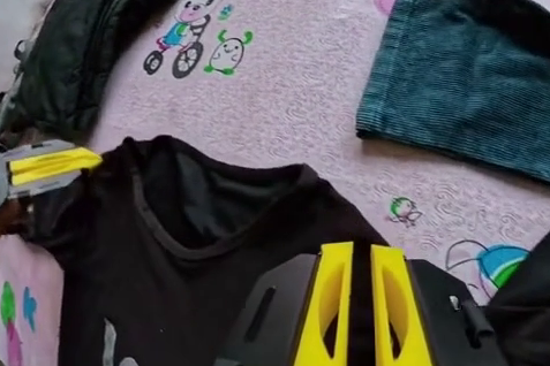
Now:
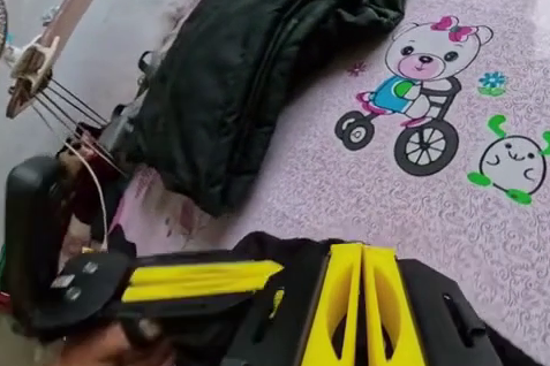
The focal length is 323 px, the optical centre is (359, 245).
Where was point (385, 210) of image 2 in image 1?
[165, 103]
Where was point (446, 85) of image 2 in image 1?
[203, 21]
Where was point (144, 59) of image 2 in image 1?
[19, 48]
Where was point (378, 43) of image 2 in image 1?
[173, 2]
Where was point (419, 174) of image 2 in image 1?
[182, 77]
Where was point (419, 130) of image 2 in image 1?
[185, 52]
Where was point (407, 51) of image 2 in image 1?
[187, 4]
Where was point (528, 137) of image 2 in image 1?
[236, 37]
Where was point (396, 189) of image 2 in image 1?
[170, 89]
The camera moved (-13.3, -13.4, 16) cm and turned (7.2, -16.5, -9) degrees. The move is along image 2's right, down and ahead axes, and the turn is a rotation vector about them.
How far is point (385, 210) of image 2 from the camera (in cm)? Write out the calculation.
Same point in image 1: (165, 103)
Lens distortion: too large to triangulate
Estimated depth ~ 26.6 cm
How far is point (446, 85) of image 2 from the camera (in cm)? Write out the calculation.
Same point in image 1: (203, 21)
Lens distortion: too large to triangulate
Estimated depth ~ 26.7 cm
